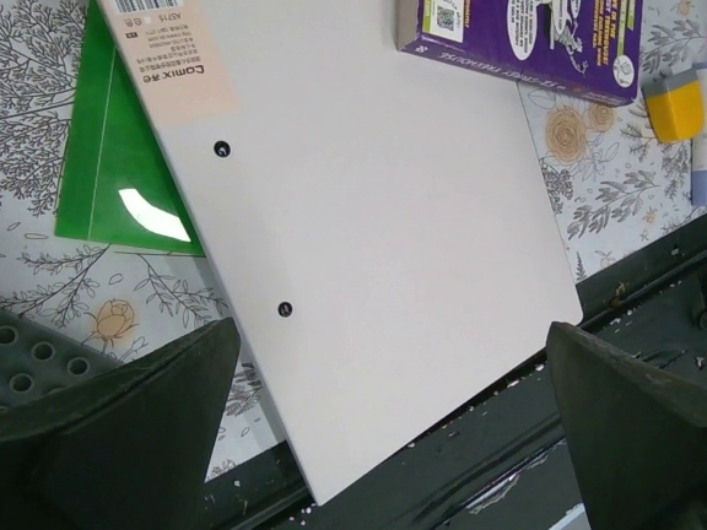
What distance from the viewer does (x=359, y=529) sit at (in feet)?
1.06

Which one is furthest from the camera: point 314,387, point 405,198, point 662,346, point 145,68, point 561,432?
point 662,346

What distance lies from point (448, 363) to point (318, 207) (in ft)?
0.42

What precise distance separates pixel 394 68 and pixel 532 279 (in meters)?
0.17

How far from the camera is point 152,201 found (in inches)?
10.66

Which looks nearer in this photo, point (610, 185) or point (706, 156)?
point (610, 185)

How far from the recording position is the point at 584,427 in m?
0.12

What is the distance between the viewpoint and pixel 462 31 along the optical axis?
1.002 feet

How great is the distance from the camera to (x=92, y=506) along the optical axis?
3.22 inches

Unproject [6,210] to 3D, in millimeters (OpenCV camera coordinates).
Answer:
(-158, -25, 254)

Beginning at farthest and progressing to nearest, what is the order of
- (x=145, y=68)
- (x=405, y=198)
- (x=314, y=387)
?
1. (x=405, y=198)
2. (x=314, y=387)
3. (x=145, y=68)

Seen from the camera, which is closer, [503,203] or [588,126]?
[503,203]

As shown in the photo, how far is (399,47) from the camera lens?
0.31 metres

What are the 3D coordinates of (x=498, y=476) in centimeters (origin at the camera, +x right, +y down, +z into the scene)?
(10.3, 14.9, 36.2)

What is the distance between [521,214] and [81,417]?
323 millimetres

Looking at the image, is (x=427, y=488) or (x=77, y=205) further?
(x=427, y=488)

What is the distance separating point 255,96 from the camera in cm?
27.0

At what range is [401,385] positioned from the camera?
316mm

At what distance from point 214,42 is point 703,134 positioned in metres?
0.40

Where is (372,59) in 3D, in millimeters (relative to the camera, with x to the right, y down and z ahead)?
(12, -118, 303)

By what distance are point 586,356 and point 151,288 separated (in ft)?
0.74

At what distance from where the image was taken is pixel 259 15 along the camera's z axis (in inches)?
10.65

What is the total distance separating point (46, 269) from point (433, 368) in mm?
215
